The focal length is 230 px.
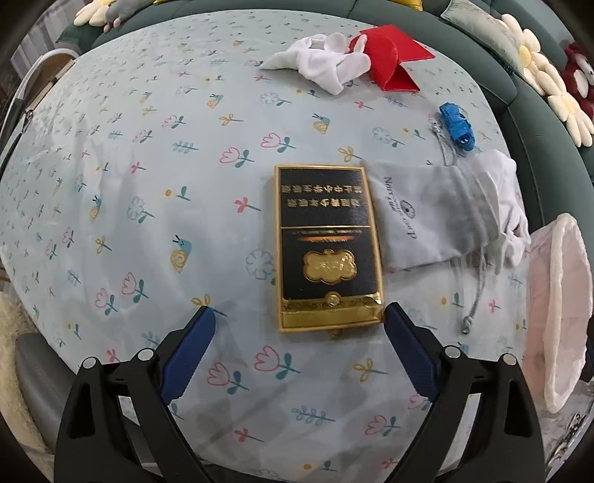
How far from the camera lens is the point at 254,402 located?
0.10 meters

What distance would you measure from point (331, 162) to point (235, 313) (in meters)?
0.11

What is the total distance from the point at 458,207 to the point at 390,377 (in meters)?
0.12

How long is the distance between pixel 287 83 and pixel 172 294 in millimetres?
193

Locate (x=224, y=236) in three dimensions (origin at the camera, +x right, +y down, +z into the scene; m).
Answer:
(-0.042, -0.003, 0.127)

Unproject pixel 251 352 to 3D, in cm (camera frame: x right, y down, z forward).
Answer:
(-2.4, 5.8, 10.9)

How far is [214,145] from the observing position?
5.74 inches

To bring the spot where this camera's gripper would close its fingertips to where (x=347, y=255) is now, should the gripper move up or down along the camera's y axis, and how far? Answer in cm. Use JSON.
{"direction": "up", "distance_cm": 2.8}

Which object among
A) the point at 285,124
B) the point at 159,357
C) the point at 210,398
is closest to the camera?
the point at 159,357

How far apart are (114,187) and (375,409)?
0.774 feet

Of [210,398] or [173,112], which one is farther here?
[173,112]

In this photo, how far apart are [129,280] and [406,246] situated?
166 millimetres

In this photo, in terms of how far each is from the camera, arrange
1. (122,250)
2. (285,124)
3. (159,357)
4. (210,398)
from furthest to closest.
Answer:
(285,124) > (122,250) > (210,398) > (159,357)

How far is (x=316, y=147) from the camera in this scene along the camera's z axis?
0.15 metres

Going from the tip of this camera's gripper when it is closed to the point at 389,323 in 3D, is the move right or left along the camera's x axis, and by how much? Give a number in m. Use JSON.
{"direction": "right", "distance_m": 0.046}

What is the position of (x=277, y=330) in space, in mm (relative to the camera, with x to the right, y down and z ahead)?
(-11, 47, 113)

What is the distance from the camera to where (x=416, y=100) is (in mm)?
178

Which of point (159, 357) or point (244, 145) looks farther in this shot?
point (244, 145)

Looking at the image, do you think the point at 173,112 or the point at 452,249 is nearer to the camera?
the point at 452,249

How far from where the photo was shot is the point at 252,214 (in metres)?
0.13

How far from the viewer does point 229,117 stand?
15.5 cm

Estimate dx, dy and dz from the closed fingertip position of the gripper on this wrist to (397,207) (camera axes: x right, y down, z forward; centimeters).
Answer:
(6.2, -5.6, 0.2)

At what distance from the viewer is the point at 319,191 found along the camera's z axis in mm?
125

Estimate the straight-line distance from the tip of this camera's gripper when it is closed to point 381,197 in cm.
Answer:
8.0

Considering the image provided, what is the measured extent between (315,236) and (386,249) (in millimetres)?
38

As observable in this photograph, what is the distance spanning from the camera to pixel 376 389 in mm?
105

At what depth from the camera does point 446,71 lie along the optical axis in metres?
0.22
